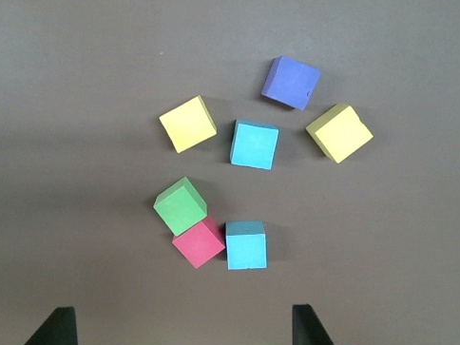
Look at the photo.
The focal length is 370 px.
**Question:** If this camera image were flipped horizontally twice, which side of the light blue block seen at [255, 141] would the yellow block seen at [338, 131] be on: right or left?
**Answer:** right

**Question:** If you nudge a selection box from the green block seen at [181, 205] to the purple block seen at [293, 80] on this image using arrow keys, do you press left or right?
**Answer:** right

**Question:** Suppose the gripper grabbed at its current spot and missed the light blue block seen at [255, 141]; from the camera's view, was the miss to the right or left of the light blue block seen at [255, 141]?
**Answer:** left

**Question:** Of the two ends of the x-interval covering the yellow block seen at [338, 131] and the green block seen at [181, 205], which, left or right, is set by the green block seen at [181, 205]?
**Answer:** left

